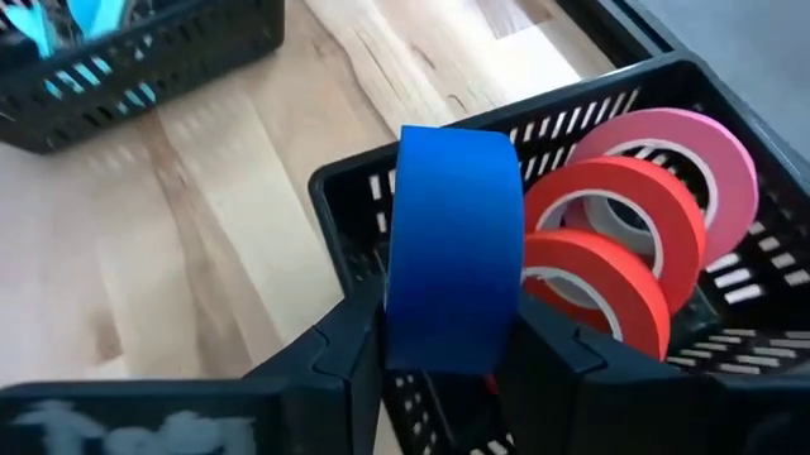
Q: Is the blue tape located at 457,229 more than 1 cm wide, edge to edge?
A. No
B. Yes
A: B.
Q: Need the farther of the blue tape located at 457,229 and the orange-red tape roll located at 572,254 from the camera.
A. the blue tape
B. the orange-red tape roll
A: B.
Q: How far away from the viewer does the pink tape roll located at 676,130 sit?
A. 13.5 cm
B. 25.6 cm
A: A.
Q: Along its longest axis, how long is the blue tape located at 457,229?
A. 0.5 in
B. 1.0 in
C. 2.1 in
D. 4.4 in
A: C.
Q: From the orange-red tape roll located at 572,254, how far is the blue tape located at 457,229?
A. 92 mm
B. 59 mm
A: B.
